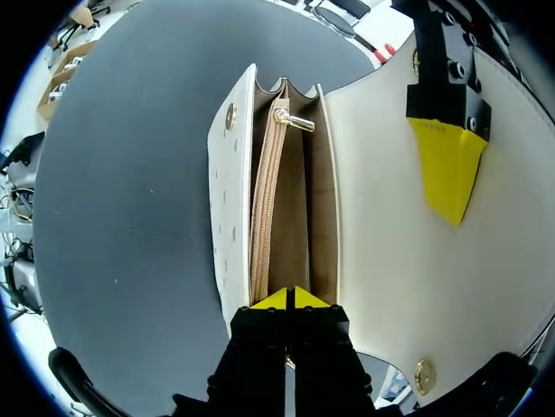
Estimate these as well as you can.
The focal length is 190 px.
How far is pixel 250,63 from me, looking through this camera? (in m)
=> About 0.23 m.
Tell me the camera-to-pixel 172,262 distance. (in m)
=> About 0.17 m.
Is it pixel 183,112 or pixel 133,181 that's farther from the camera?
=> Pixel 183,112.
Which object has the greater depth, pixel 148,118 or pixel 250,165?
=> Pixel 148,118.
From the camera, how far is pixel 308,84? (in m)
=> About 0.28 m.
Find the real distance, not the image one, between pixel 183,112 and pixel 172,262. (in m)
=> About 0.17 m.
